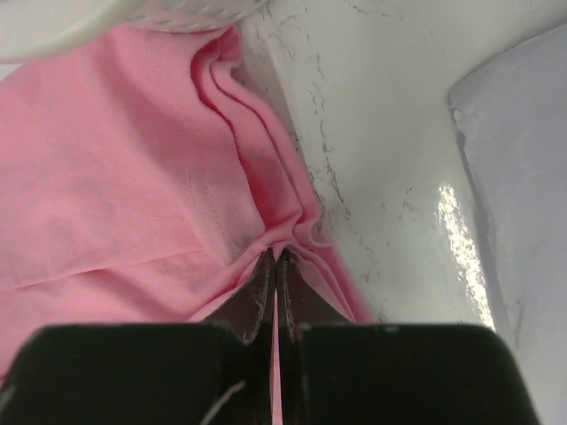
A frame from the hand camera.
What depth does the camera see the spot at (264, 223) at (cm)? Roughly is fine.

15 centimetres

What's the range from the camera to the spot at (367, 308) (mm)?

150 millimetres

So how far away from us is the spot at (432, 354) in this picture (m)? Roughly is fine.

0.03 metres

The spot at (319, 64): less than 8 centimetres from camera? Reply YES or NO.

NO

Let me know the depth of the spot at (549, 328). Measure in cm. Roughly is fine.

11 centimetres

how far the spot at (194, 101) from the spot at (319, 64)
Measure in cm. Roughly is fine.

5 centimetres

